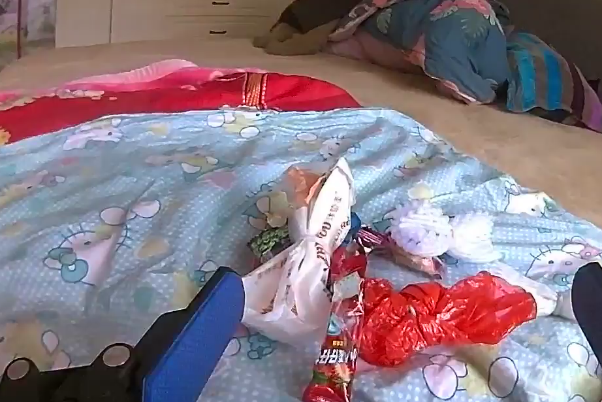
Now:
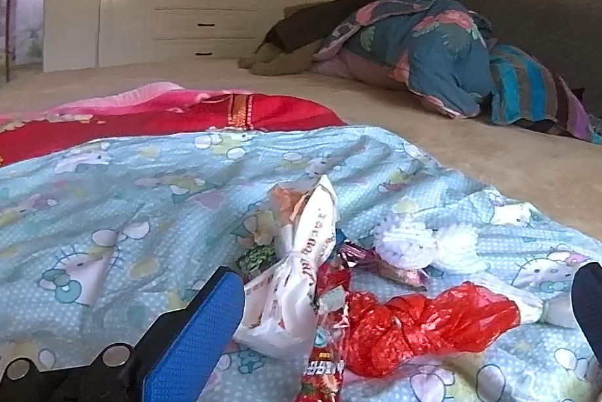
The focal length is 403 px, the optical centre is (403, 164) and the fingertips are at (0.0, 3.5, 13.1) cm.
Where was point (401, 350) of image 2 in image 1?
[415, 340]
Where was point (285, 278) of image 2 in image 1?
[298, 262]
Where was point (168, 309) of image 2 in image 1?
[172, 299]
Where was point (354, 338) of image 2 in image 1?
[368, 327]
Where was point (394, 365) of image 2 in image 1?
[407, 355]
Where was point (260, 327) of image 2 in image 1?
[271, 312]
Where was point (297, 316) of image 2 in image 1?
[310, 302]
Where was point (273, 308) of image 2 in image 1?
[286, 293]
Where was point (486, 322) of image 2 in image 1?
[501, 314]
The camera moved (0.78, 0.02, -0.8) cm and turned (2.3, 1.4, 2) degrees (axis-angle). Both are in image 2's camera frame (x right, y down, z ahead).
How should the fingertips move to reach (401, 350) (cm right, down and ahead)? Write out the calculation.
Match in image 1: (415, 340)
Lens distortion: too large to triangulate
Depth by eye ≈ 26.5 cm
Right of the camera ≈ -0.1 cm
Down from the camera ≈ 13.3 cm
Offset = (right, down, depth) − fingertips = (-0.1, 13.3, 26.5) − (0.0, 3.5, 13.1) = (-0.1, 9.8, 13.4) cm
Between the fingers? no
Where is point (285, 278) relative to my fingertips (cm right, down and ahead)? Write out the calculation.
Match in image 1: (298, 262)
Lens distortion: small
Corrected for the turn = (298, 262) rotated by (-2.3, -1.4, -2) degrees = (290, 284)
Shift in y = 284 − 278 = 6 px, too small to triangulate
Depth by eye ≈ 27.2 cm
Right of the camera ≈ -8.5 cm
Down from the camera ≈ 8.2 cm
Offset = (right, down, depth) − fingertips = (-8.5, 8.2, 27.2) − (0.0, 3.5, 13.1) = (-8.5, 4.7, 14.1) cm
Between the fingers? no
